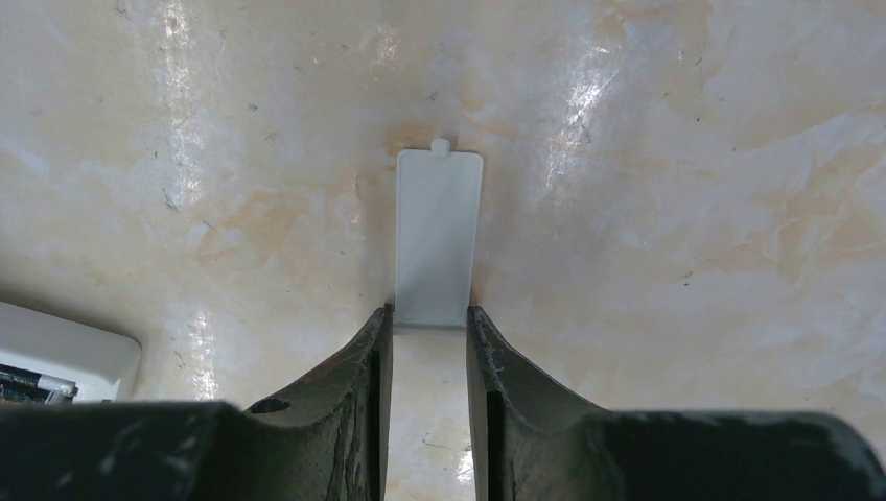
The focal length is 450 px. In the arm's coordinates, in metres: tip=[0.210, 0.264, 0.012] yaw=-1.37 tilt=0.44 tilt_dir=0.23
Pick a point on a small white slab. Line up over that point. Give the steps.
Small white slab: at (438, 172)
Where the gripper would land: (431, 314)
Offset right in the picture ~ 0.003 m
Offset up in the picture ~ 0.047 m
Picture right, in the arm's axes = (cos(yaw), sin(yaw)) = (cos(-1.37), sin(-1.37)) = (0.199, -0.980)
Picture up, in the arm's axes = (-sin(yaw), cos(yaw)) = (0.980, 0.199)
Move = offset right * picture right + offset up * picture up = 0.003 * (0.199, -0.980) + 0.047 * (0.980, 0.199) = (0.047, 0.006) m
Goal = tip + move = (0.210, 0.264) + (0.047, 0.006) = (0.257, 0.270) m
Distance to move = sqrt(0.047**2 + 0.006**2) = 0.047 m
Lined up already (within 0.02 m)? 0.047 >= 0.02, so no
